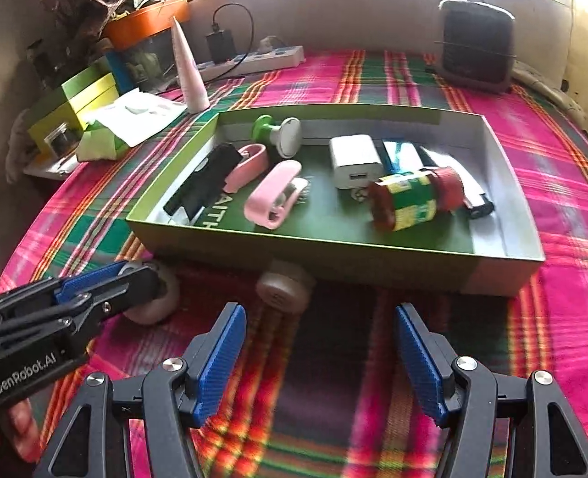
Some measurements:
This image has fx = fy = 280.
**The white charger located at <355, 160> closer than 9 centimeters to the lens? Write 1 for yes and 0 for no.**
0

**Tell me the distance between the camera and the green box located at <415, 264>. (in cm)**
approx. 11.7 centimeters

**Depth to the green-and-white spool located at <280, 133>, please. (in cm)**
approx. 20.5 centimeters

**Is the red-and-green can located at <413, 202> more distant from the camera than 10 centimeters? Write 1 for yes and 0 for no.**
1

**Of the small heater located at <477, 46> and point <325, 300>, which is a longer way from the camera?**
the small heater located at <477, 46>

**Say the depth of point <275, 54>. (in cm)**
approx. 42.2 centimeters

